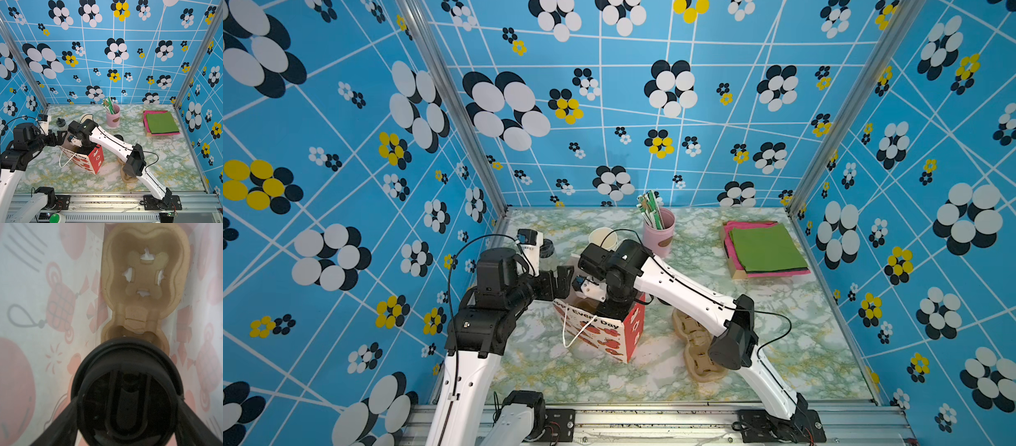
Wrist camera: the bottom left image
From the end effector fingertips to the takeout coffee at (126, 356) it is 0.037 meters.
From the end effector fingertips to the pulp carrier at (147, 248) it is 0.177 meters.
